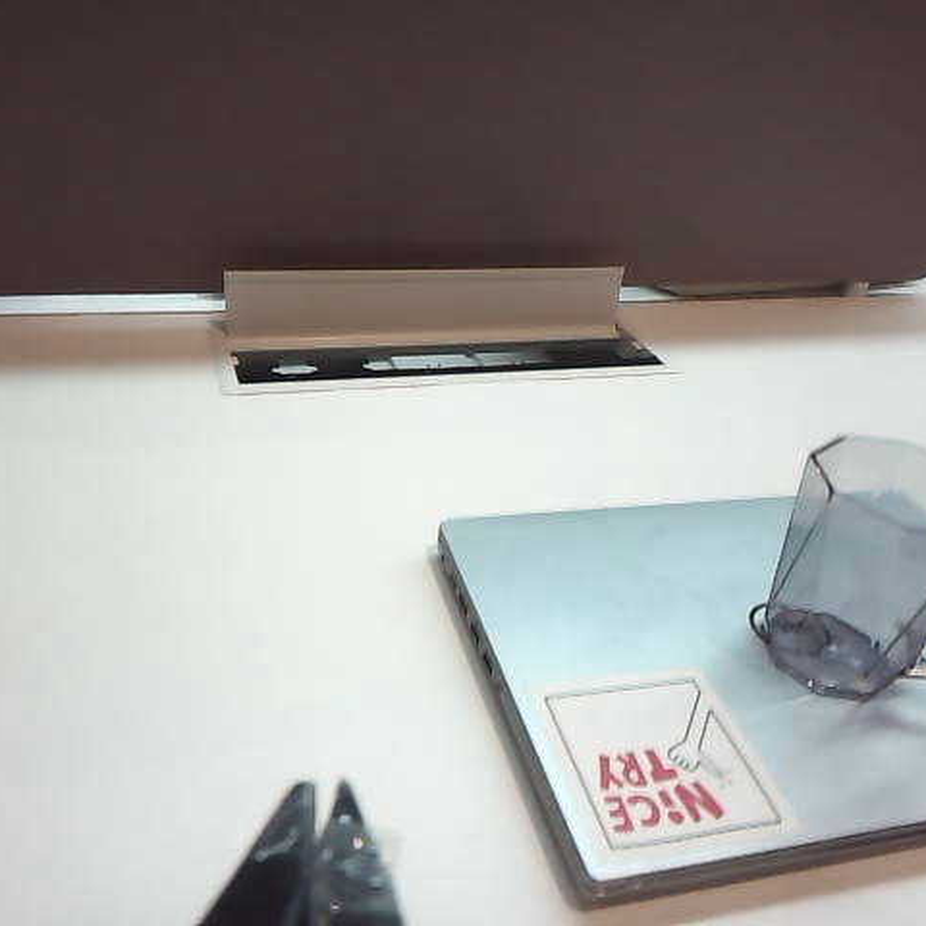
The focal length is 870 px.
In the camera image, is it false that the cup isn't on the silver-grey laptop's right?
yes

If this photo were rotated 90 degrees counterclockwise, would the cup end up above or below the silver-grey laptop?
above

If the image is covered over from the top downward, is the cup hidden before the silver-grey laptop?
yes

